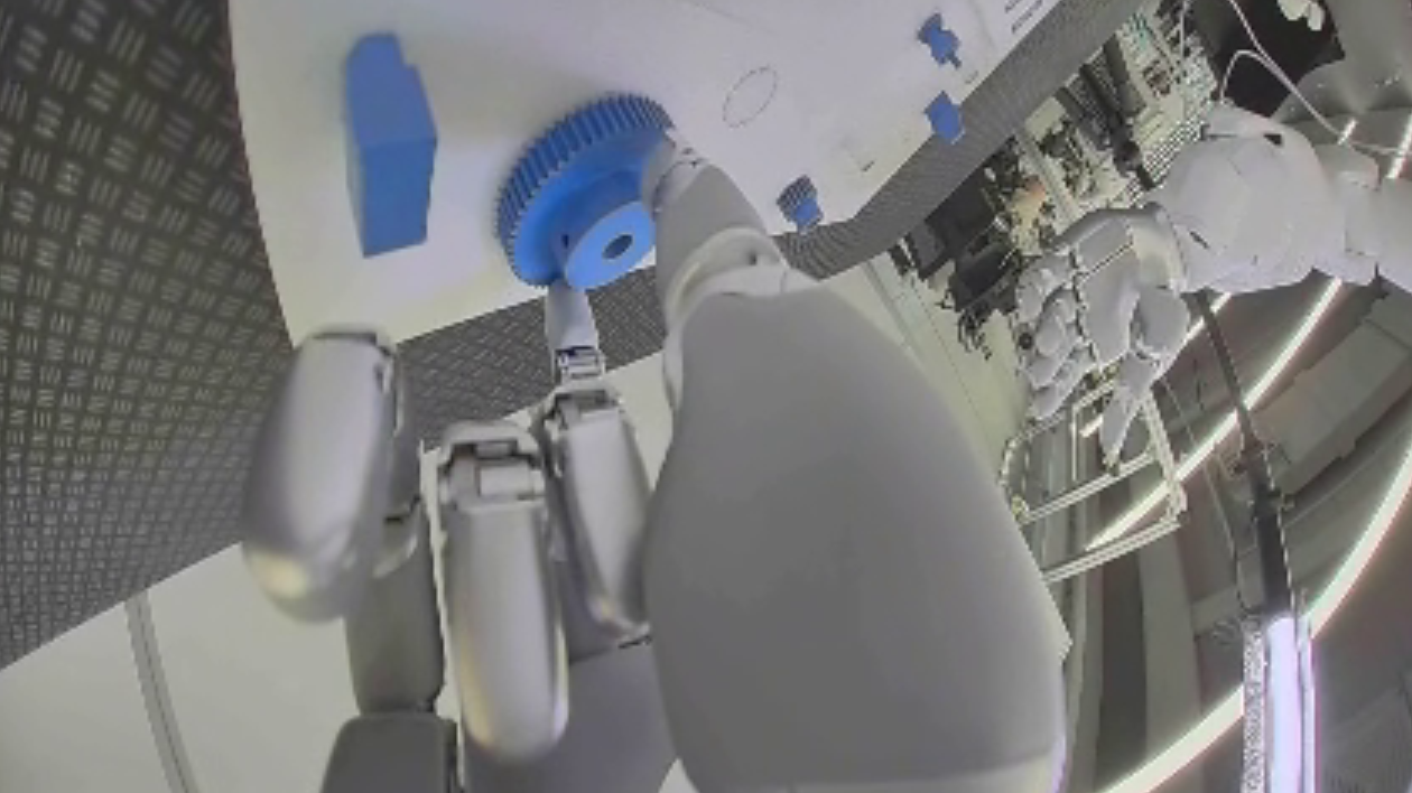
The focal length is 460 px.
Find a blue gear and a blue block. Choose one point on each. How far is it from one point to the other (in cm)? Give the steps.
Blue gear: pixel (573, 206), depth ≈ 12.1 cm
Blue block: pixel (388, 112), depth ≈ 5.7 cm
Offset in the image plane ≈ 1.4 cm
Depth offset = 12.1 − 5.7 = 6.4 cm
Total distance = √(offset in the image plane² + depth offset²) = √(1.4² + 6.4²) = 6.6 cm
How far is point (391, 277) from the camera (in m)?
0.120
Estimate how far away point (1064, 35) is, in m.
0.299
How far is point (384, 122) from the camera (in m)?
0.056
